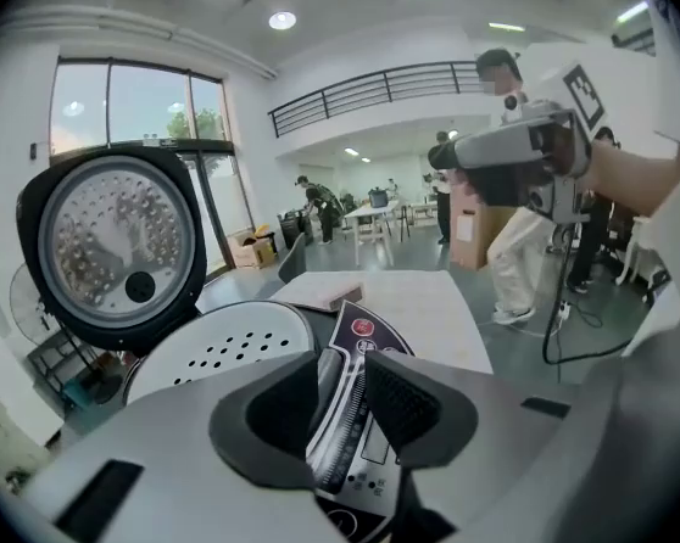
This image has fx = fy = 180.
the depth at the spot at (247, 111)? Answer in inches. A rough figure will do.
127 inches
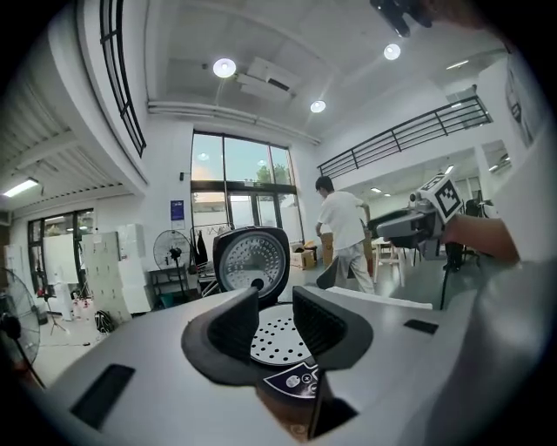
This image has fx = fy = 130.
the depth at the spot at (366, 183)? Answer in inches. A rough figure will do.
155 inches
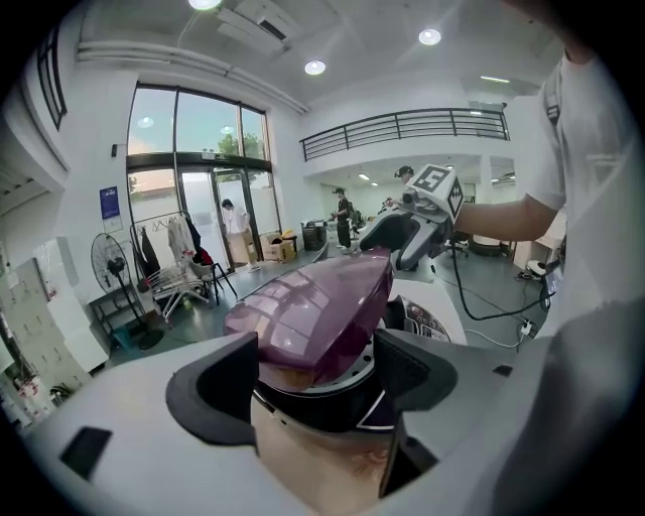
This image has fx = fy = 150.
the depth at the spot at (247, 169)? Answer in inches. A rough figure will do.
130 inches
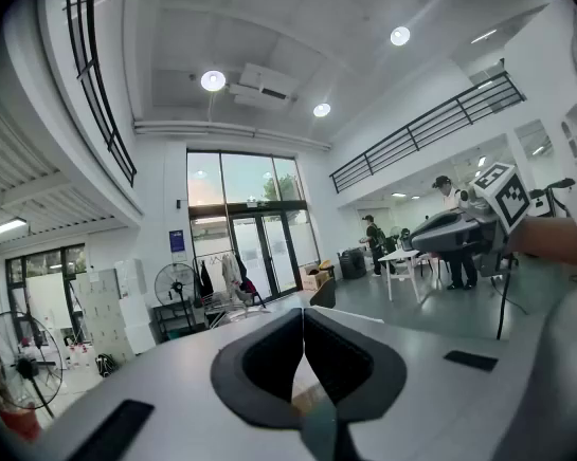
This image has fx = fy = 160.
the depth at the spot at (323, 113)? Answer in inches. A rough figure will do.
164 inches
